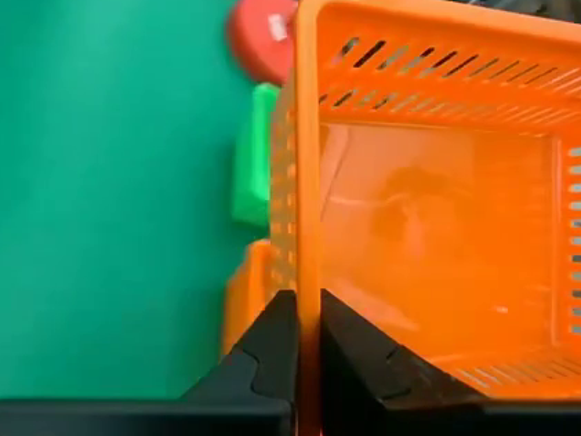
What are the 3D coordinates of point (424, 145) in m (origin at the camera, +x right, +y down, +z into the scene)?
(0.051, -0.028, 0.179)

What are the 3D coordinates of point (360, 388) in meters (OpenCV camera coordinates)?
(0.010, 0.025, 0.065)

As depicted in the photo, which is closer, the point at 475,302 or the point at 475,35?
the point at 475,35

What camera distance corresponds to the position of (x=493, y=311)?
0.182 meters

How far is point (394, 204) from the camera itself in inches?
6.78

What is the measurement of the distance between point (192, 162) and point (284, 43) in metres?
0.195

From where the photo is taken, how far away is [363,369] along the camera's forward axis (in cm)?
6.7

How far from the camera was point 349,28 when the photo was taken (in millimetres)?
103

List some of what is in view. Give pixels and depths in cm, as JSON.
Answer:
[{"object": "orange-red basket", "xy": [434, 228], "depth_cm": 17.7}]

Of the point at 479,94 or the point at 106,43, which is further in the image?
the point at 106,43

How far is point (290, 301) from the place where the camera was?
0.314ft

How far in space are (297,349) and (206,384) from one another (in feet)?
0.062

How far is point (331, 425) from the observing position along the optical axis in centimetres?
8.1

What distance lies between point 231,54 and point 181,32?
0.186 ft

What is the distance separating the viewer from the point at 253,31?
1.548 ft

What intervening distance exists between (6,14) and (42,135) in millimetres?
109

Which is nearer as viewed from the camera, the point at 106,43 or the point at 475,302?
the point at 475,302

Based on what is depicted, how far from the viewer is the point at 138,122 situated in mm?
367
